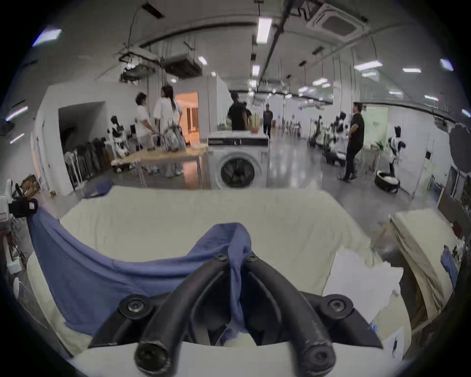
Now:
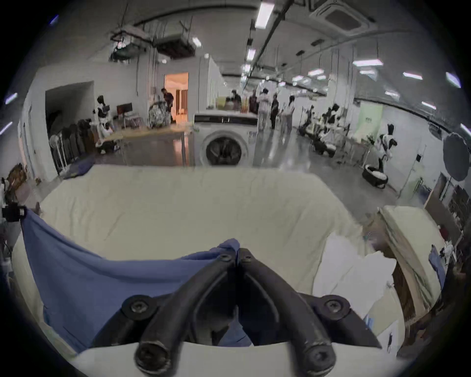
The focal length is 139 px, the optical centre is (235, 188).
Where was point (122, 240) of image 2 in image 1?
[150, 259]
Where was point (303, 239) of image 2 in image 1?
[313, 254]
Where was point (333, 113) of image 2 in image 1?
[340, 122]
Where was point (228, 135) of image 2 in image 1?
[241, 156]
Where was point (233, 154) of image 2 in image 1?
[246, 173]
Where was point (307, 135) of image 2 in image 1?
[317, 146]
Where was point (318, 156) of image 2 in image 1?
[330, 167]
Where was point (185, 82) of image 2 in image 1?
[195, 101]
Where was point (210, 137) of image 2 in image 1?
[224, 159]
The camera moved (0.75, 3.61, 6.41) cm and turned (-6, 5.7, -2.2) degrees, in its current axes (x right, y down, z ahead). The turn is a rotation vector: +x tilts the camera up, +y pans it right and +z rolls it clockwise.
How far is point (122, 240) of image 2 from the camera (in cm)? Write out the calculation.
Same point in image 1: (150, 259)
Lens distortion: too large to triangulate
Depth by eye ≈ 34.8 cm
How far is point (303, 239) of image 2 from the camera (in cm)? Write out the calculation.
Same point in image 1: (313, 254)
Lens distortion: too large to triangulate
Depth by eye ≈ 42.1 cm
